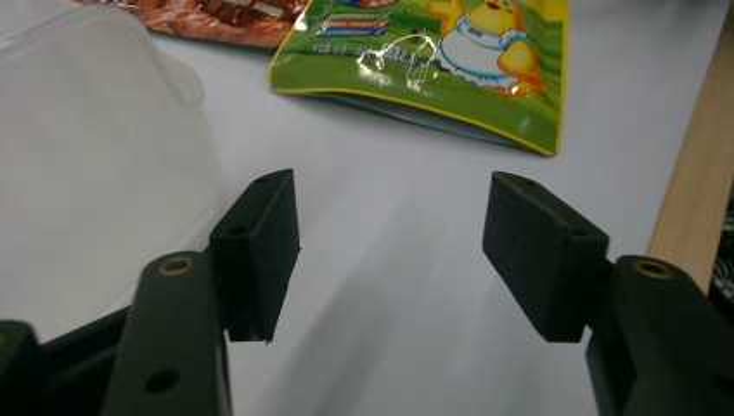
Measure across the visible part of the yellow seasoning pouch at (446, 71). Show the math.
Real span: about 15.4 cm
Endpoints: (272, 61), (563, 78)
Span in the image = sqrt((563 - 272)^2 + (78 - 61)^2) = 291 px
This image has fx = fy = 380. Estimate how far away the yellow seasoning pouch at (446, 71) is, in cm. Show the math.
Depth = focal length * real span / span in the image = 380 * 15.4 / 291 = 20.1 cm
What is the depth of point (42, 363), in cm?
6.1
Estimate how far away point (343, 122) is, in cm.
19.2
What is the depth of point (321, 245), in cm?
15.4
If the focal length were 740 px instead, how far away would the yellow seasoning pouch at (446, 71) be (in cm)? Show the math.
Depth = focal length * real span / span in the image = 740 * 15.4 / 291 = 39.2 cm
